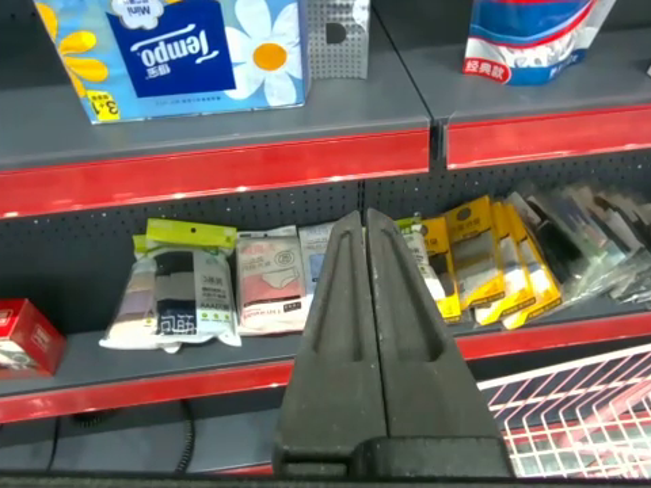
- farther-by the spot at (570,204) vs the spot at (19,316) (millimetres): 224
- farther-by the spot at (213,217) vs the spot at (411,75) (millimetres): 335
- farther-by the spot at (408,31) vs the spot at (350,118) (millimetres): 126
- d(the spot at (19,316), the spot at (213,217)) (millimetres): 332
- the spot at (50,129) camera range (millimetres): 410
